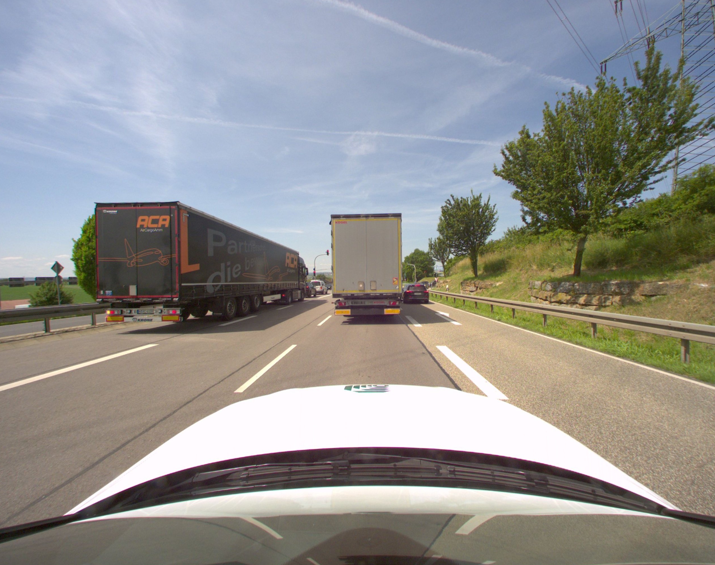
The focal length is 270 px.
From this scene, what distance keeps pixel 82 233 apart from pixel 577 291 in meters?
38.5

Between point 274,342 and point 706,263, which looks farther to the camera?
point 706,263

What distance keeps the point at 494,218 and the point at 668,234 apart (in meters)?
11.3

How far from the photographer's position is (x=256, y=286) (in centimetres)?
1386

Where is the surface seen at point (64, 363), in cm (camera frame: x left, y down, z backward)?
(568, 156, -543)

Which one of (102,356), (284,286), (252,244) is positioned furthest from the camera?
(284,286)

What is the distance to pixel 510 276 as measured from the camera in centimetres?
1927

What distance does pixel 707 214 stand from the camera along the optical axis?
10375 millimetres

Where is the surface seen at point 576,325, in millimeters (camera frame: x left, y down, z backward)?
(-7511, 1467, -9247)

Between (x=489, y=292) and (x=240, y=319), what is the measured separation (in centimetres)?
1589

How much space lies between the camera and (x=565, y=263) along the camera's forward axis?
1486 cm

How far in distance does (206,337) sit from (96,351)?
89.9 inches

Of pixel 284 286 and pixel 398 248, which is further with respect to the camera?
pixel 284 286

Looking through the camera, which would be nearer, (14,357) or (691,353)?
(691,353)

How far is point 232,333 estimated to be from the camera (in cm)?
856

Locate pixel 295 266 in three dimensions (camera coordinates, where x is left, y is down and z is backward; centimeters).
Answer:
(470, -118, -2072)

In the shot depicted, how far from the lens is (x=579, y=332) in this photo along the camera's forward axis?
7.69 m

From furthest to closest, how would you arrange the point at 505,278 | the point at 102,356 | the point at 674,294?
the point at 505,278, the point at 674,294, the point at 102,356

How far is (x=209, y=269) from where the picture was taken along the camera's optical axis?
986 cm

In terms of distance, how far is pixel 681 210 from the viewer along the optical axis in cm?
1094

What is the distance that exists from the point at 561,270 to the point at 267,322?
15.3 metres

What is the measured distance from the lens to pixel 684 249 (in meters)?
9.28

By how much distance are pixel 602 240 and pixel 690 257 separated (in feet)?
17.4
